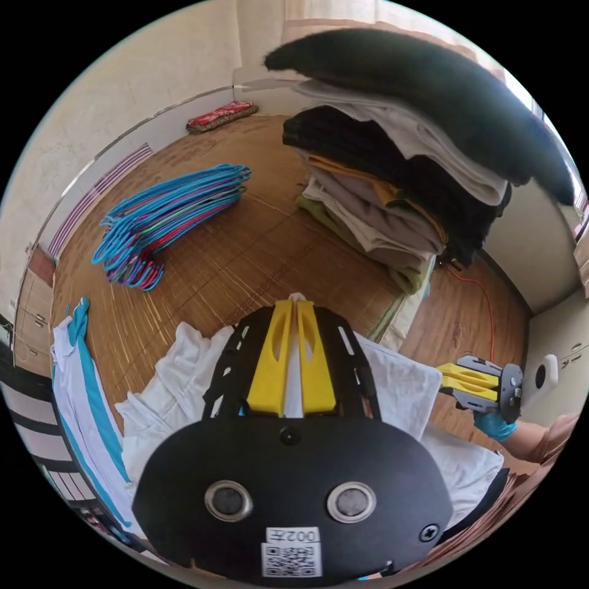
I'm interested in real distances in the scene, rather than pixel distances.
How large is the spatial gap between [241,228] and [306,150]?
0.657 feet

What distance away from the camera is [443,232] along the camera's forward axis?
15.8cm

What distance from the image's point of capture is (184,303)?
267 mm

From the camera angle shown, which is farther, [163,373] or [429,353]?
[429,353]

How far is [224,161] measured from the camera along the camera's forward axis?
19.72 inches

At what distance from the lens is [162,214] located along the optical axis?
0.785 ft

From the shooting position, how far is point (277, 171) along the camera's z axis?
436 millimetres

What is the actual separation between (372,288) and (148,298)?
42.9cm

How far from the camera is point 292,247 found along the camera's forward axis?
307 millimetres

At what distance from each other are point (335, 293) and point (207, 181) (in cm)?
29.0

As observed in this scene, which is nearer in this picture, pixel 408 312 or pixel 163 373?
pixel 163 373

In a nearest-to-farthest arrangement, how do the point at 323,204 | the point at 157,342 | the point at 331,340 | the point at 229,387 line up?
1. the point at 229,387
2. the point at 331,340
3. the point at 157,342
4. the point at 323,204

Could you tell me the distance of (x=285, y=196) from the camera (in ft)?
1.237

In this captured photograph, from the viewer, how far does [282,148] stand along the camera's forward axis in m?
0.527

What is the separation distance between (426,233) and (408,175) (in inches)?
3.64

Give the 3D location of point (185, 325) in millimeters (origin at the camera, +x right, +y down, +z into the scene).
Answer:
(-172, 39, 230)

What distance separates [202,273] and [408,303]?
0.374 meters

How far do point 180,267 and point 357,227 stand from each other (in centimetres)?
34.3

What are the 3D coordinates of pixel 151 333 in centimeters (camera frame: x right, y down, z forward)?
(-26.7, 6.1, 24.4)

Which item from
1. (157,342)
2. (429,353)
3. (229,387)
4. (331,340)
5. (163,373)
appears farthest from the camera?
(429,353)

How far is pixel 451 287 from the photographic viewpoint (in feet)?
2.706

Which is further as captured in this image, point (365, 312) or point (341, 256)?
point (341, 256)

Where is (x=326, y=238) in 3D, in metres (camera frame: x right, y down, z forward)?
(0.053, -0.115, 0.314)
